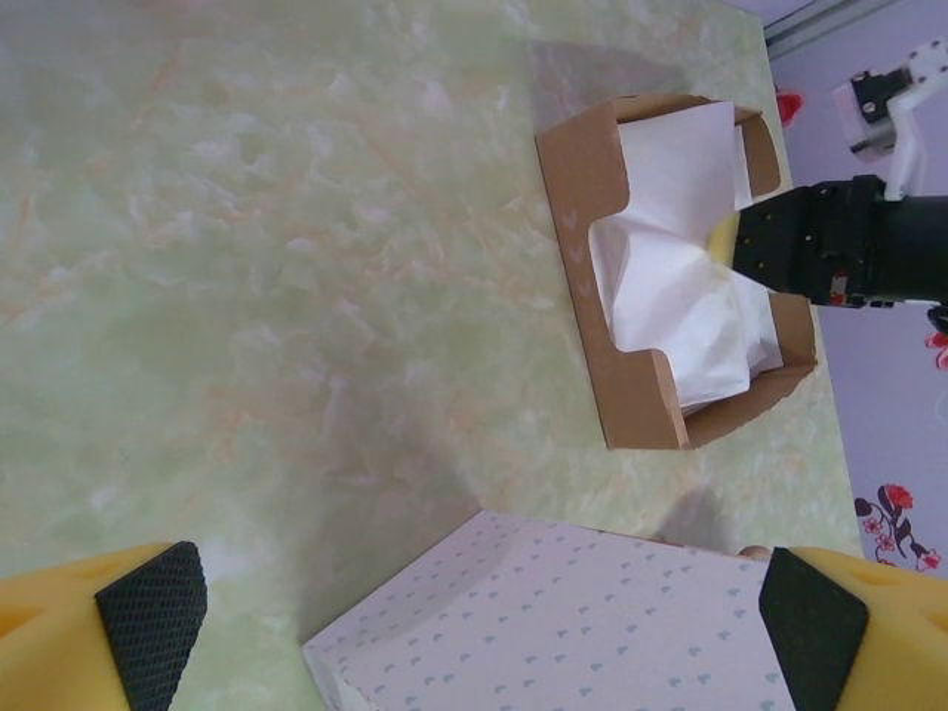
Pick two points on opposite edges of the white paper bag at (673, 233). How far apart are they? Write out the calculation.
Real size ≈ 19.4 cm
Edge pixels: (653, 119), (703, 403)
Size in the image = √((703 - 653)² + (403 - 119)²) = 288 px
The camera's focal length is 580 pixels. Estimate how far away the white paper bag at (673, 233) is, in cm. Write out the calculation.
Depth = focal length × real size / size in the image = 580 × 19.4 / 288 = 39.1 cm
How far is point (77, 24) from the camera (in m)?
0.211
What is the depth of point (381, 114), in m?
0.291
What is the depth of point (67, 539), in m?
0.194
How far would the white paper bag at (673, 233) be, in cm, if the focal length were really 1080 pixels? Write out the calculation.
Depth = focal length × real size / size in the image = 1080 × 19.4 / 288 = 72.8 cm
